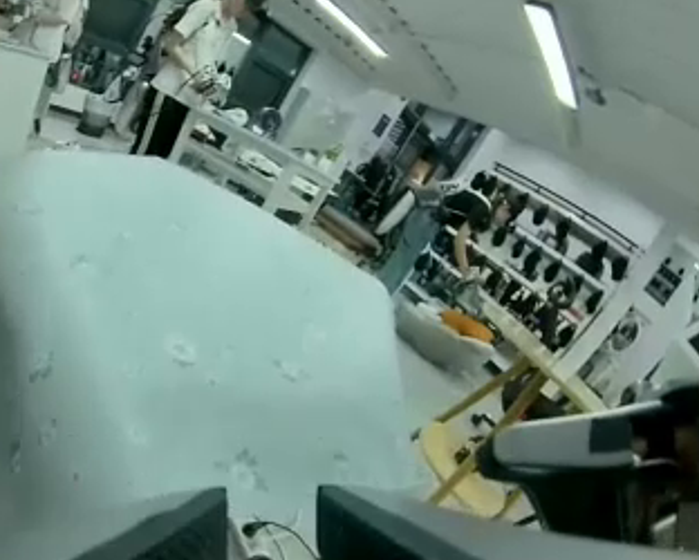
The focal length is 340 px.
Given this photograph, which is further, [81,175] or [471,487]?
[471,487]

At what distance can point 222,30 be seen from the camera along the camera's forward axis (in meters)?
1.570

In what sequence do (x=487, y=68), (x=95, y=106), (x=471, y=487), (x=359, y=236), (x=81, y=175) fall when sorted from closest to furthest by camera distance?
(x=81, y=175) → (x=471, y=487) → (x=95, y=106) → (x=487, y=68) → (x=359, y=236)

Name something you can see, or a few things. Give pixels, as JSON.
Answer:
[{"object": "cloth", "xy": [148, 348]}]

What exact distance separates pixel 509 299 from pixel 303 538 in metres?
3.633

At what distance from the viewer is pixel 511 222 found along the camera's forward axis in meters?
3.858

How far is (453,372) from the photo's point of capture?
2933 mm

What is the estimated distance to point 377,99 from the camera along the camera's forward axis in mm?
5611

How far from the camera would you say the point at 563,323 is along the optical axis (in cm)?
333.5

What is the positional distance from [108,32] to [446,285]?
18.719 ft

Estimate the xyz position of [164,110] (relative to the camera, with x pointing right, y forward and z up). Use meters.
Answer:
(-0.931, 1.551, 0.938)

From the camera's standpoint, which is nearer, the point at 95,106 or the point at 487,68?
the point at 95,106

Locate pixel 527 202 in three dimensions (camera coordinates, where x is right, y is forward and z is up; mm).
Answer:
(2014, 3767, 886)

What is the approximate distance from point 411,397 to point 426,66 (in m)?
4.543

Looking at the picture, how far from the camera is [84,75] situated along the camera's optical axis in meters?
3.511

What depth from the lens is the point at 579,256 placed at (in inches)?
135.75

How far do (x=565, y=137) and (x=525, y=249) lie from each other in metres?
1.581

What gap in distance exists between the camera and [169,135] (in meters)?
1.651
